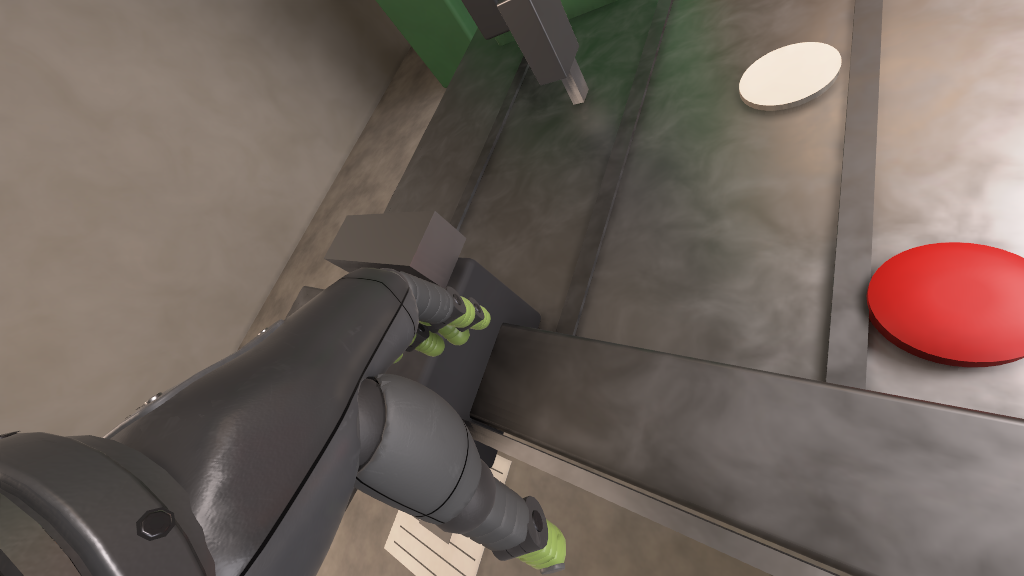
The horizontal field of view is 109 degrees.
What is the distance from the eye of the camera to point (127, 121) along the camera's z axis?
95.63 inches

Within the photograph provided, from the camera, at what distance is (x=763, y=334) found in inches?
13.94

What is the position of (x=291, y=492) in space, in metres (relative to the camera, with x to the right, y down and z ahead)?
(-0.038, 0.035, 0.064)

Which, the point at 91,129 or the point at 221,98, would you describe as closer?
the point at 91,129

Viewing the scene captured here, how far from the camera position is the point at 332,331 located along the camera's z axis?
9.5 centimetres

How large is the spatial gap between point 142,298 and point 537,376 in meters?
3.373

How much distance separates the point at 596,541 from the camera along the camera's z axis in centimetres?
114.2

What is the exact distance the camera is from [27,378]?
2200 millimetres

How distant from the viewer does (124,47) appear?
2.390 meters

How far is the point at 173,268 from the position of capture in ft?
8.768

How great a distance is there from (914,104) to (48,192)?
3.657m

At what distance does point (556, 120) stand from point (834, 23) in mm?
379

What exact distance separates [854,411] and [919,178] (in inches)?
10.25

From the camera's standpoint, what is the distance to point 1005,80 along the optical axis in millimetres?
342

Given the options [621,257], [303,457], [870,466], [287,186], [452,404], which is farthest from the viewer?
[287,186]

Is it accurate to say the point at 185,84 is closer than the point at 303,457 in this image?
No

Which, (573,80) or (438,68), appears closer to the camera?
(573,80)

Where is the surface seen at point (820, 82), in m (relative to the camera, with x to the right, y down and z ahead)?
(0.353, -0.235, 0.426)

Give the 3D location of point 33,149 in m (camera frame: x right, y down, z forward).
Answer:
(-2.757, -0.798, 2.144)

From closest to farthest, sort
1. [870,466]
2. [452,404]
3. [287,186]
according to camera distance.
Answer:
[870,466], [452,404], [287,186]

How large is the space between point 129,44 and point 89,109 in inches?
19.81

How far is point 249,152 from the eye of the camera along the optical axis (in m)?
2.974

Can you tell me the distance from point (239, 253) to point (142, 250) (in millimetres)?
557
